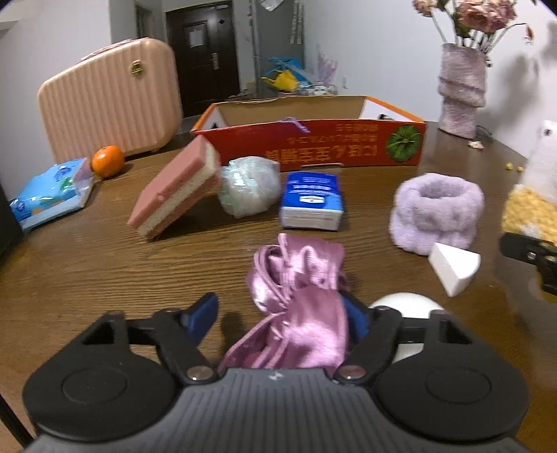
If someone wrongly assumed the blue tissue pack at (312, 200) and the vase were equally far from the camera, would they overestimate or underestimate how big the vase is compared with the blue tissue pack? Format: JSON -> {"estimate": "underestimate"}
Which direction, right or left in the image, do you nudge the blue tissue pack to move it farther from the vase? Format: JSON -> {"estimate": "left"}
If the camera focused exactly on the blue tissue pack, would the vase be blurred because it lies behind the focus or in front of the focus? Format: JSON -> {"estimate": "behind the focus"}
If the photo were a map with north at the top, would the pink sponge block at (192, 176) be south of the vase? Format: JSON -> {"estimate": "yes"}
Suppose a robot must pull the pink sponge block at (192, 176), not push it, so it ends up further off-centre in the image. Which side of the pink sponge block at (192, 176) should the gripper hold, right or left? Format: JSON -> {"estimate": "left"}
